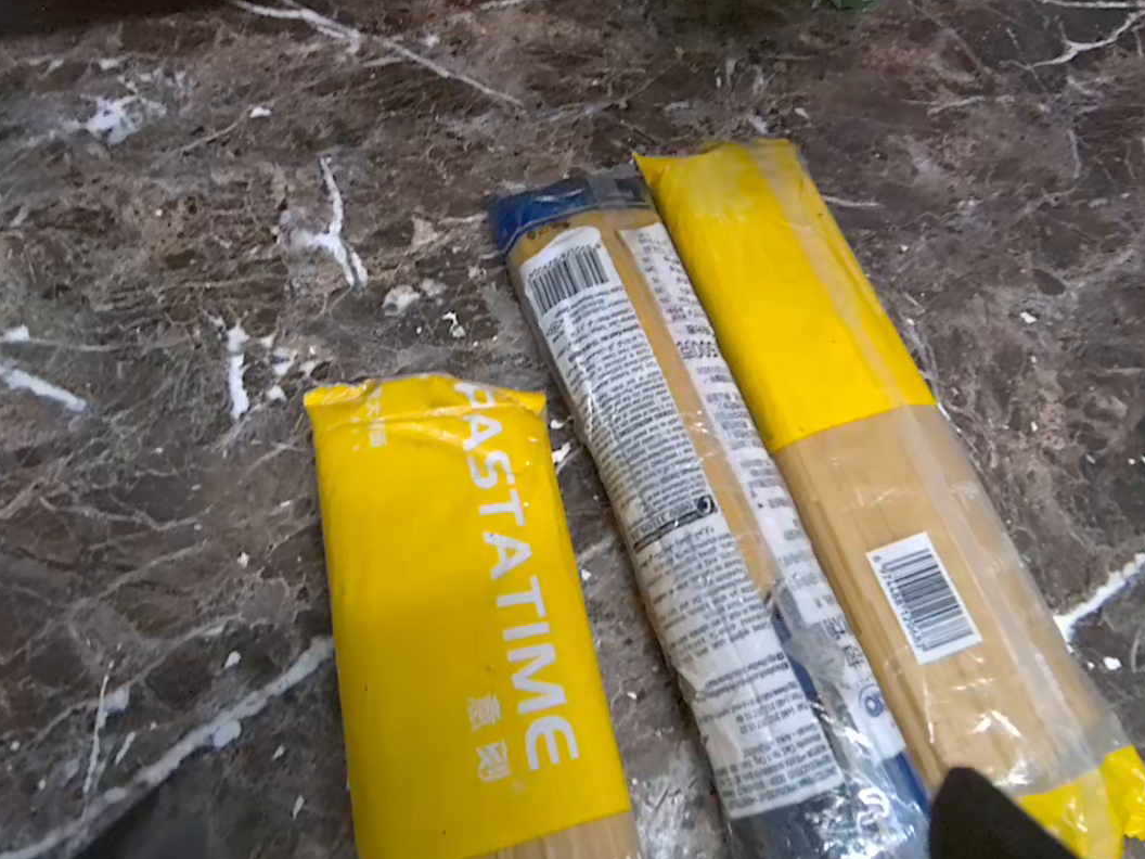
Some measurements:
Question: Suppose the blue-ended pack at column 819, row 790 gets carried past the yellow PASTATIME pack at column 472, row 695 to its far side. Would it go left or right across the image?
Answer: left

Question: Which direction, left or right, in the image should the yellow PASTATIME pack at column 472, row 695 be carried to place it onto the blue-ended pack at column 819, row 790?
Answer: right

